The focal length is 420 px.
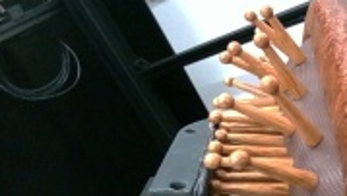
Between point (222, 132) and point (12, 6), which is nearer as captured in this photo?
point (222, 132)

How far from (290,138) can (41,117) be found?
55.34 inches

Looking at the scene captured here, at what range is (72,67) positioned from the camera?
4.871 feet

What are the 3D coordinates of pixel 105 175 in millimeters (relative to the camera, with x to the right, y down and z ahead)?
(-224, 268, 1507)

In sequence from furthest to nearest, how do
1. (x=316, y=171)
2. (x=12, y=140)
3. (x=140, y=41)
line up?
1. (x=140, y=41)
2. (x=12, y=140)
3. (x=316, y=171)

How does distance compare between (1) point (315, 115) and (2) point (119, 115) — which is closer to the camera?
(1) point (315, 115)

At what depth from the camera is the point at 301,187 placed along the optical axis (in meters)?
0.079

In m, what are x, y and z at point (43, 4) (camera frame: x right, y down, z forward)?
(-0.388, -0.285, 1.437)

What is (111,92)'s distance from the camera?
1.533 meters

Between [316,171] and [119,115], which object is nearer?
[316,171]

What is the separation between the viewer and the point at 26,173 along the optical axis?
1.380 m

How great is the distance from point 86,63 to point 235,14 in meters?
0.526

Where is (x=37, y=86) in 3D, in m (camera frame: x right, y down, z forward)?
(-0.412, -0.032, 1.439)

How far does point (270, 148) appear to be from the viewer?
0.091 m

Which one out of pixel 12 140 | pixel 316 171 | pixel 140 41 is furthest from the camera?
pixel 140 41

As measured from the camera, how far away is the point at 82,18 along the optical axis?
4.741ft

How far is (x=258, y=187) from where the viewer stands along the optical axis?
0.084 m

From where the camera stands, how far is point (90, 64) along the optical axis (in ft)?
4.949

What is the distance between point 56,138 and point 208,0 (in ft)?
2.231

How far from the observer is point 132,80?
147.4cm

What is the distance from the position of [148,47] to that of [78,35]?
22.7 cm
